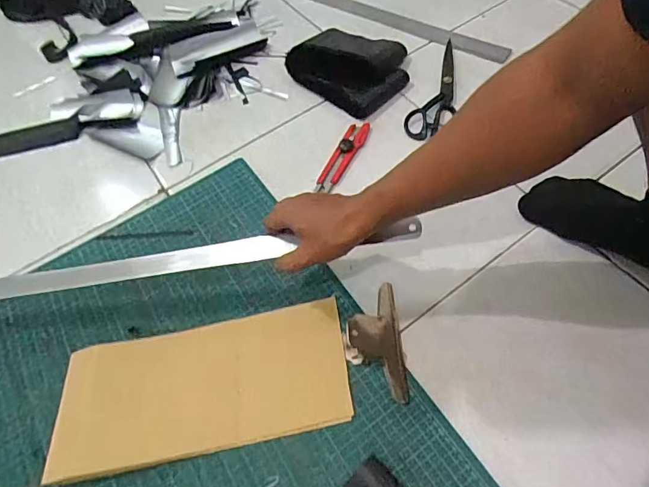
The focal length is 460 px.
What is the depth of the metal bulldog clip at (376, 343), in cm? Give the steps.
Edge pixels: (382, 284), (403, 404)
Actual span ≈ 14.0 cm
Span in the image = √((403 − 382)² + (404 − 284)²) = 122 px
Distance = focal length × actual span ÷ span in the image = 460 × 14.0 ÷ 122 = 52.8 cm
